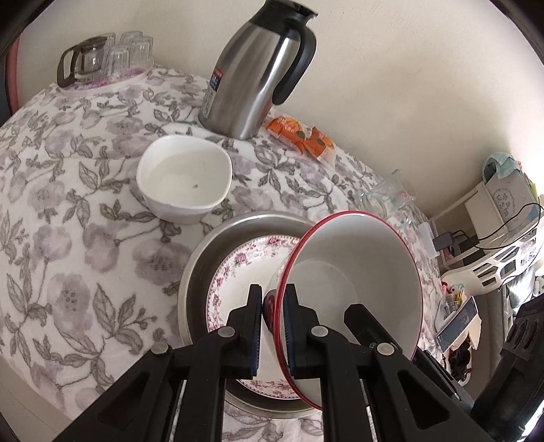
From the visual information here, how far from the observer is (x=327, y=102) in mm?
497

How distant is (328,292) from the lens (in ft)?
0.514

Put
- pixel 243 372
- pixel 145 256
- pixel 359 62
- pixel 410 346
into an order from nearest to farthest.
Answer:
pixel 243 372 < pixel 410 346 < pixel 145 256 < pixel 359 62

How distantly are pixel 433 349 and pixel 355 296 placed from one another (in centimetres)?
46.1

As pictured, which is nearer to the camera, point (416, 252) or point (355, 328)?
point (355, 328)

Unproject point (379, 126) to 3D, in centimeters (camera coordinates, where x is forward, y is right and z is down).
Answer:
(51.2, 30.2, -27.0)

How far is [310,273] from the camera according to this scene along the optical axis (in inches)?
6.20

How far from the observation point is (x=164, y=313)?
7.64 inches

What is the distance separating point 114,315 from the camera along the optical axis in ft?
0.544

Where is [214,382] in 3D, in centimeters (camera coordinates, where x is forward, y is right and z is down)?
(5.0, -1.7, 4.8)

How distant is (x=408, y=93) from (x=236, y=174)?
0.496 m

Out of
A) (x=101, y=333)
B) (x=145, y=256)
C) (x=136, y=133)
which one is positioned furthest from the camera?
(x=136, y=133)

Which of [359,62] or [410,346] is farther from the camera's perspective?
[359,62]

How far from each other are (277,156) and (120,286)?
324mm

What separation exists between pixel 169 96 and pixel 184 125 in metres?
0.116

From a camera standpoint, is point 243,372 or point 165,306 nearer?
point 243,372

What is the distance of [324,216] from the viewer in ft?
1.246

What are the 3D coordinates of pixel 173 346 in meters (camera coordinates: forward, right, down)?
(0.180, -0.104, 0.129)

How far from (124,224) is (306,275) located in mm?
219

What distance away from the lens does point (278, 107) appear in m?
0.532

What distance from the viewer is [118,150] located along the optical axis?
0.247 metres

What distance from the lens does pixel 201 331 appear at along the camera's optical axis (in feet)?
0.522

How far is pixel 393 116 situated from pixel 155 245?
2.039 ft
